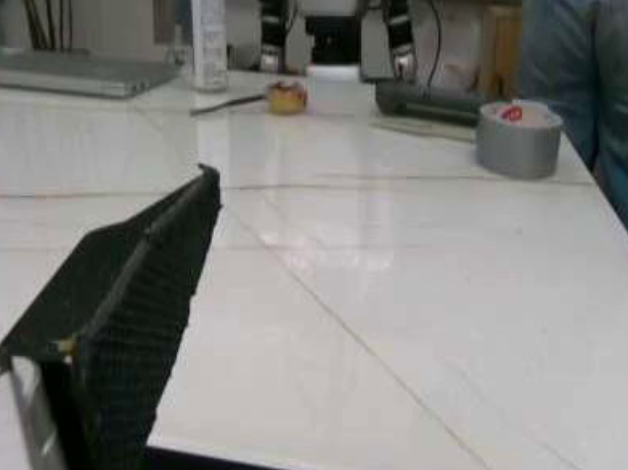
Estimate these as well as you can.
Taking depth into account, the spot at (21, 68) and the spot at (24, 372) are 96.7 cm apart.
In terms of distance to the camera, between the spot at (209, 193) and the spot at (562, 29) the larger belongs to the spot at (562, 29).
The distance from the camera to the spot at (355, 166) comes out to 62.8 cm.
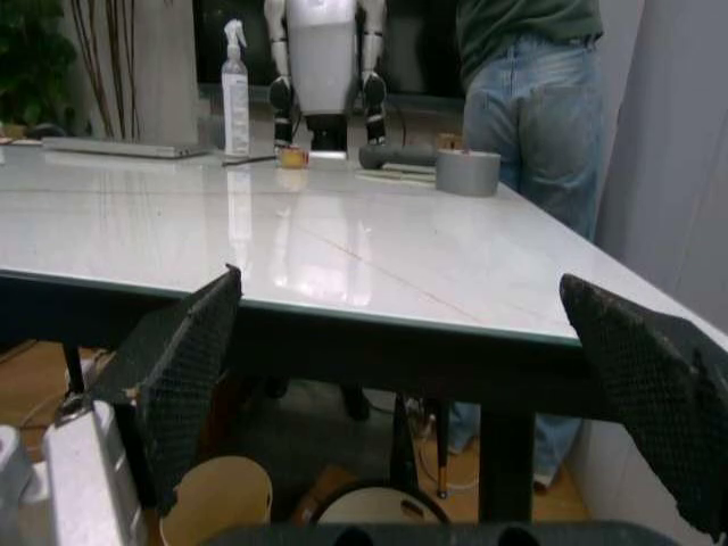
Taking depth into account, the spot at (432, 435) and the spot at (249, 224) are 117.7 cm apart.
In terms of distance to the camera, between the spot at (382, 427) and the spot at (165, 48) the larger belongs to the spot at (165, 48).
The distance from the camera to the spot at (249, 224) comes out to 38.3 cm.
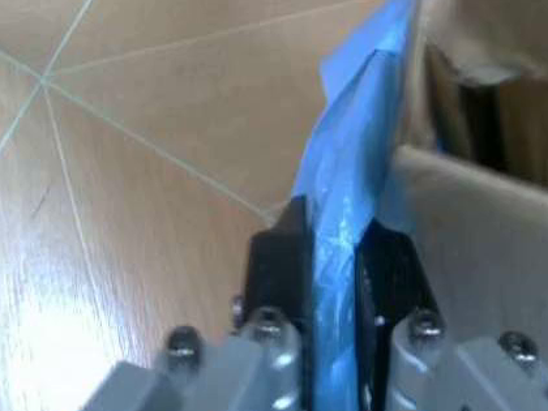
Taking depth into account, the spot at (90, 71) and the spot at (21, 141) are 6.9 cm apart.
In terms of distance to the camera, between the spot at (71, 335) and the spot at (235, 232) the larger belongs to the spot at (235, 232).
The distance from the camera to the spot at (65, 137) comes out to 33.6 cm.
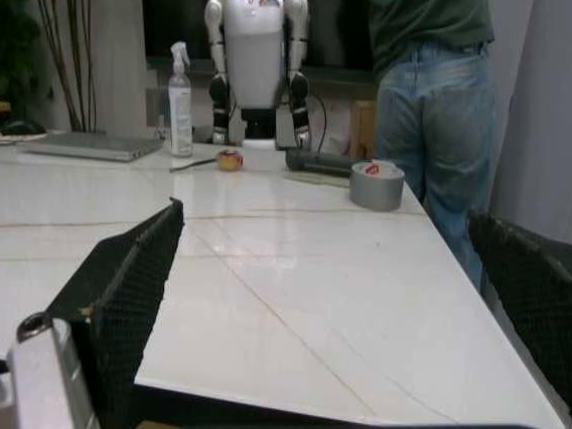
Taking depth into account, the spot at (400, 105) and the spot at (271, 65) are 43.2 cm apart.
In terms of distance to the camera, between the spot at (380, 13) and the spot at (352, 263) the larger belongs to the spot at (380, 13).
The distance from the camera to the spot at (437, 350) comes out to 31.5 cm.
